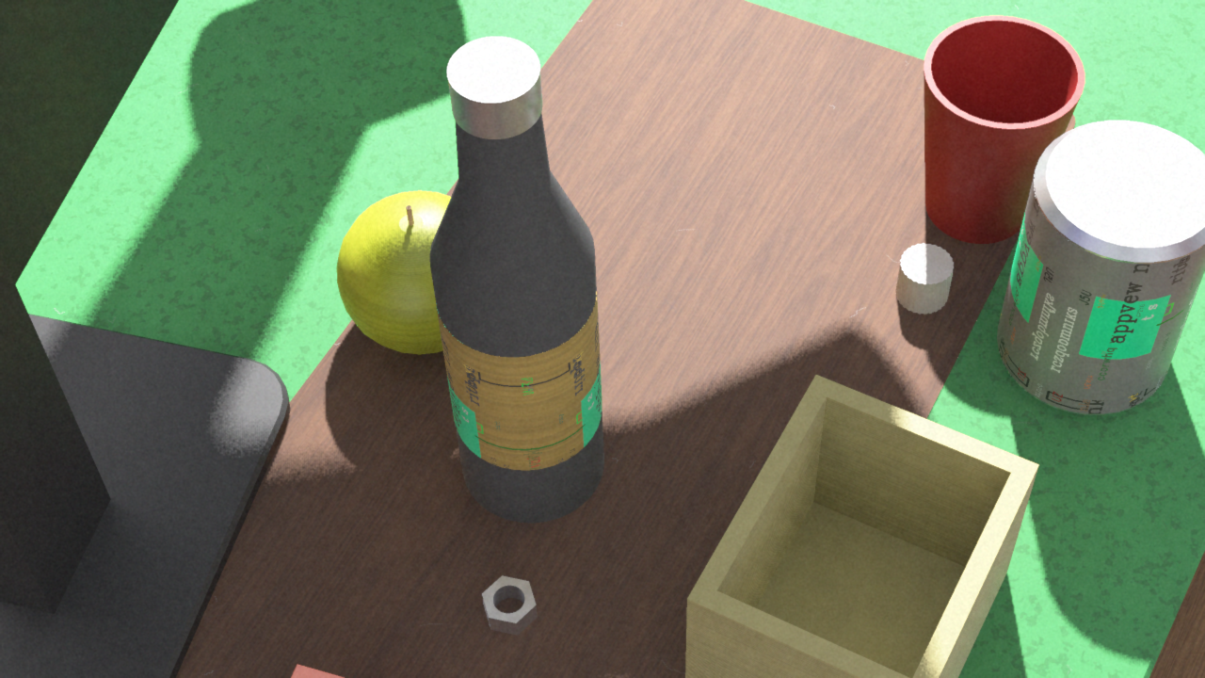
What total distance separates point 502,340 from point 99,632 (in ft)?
0.682

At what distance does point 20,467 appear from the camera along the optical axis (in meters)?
0.683

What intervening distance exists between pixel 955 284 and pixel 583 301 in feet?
0.765

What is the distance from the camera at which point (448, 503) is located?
77.3 centimetres

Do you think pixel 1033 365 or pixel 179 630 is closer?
pixel 179 630

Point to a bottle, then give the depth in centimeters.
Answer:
(516, 298), 65.2 centimeters

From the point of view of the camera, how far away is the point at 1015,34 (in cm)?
81.6

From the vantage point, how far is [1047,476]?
77.4 centimetres

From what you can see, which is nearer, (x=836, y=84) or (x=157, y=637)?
(x=157, y=637)

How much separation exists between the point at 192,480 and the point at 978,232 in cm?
36.3

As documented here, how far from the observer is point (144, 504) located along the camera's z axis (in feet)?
2.509

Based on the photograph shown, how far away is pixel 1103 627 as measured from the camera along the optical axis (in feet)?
2.399

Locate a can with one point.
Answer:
(1104, 266)

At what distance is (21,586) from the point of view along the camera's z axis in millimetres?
722

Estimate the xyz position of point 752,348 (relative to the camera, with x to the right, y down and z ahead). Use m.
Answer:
(0.066, 0.004, 0.817)

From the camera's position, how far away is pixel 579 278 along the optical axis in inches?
26.06

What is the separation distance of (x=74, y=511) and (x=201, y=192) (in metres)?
0.202

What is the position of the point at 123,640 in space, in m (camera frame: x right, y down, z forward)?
(-0.187, 0.118, 0.727)
